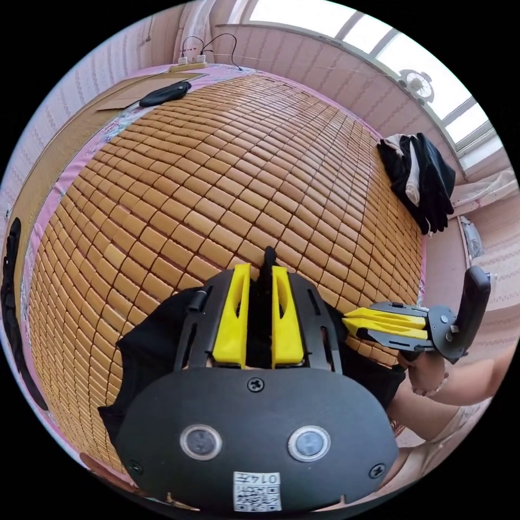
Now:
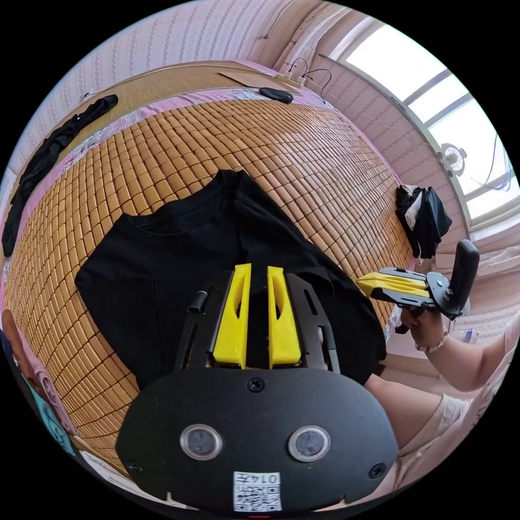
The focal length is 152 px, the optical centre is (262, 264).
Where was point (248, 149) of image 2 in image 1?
[124, 262]
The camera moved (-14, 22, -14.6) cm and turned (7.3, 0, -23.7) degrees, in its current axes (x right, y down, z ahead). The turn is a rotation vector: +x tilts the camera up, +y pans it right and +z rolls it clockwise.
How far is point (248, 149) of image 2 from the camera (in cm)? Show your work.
In image 1: (124, 262)
Lens distortion: too large to triangulate
Depth by eye ≈ 30.6 cm
